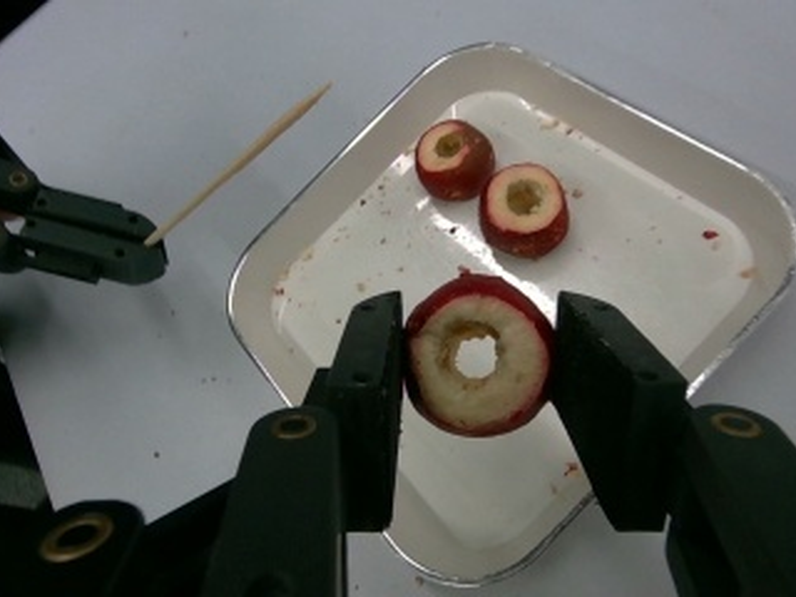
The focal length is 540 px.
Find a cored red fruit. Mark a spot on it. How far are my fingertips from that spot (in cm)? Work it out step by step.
Where the fingertips would meet: pixel (474, 329), depth ≈ 11.2 cm
Cored red fruit: pixel (478, 406), depth ≈ 8.3 cm
Forward = object depth - fingertip depth = 8.3 - 11.2 = -2.9 cm
Right of the fingertips ≈ -0.2 cm
Down from the fingertips ≈ 1.0 cm
Straight-line distance = sqrt(forward^2 + right^2 + down^2) = sqrt((-2.9)^2 + (-0.2)^2 + 1.0^2) = 3.1 cm
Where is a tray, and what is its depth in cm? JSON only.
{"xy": [680, 249], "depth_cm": 17.1}
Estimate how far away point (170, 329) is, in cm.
23.5
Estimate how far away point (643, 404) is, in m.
0.068
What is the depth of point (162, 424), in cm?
21.7
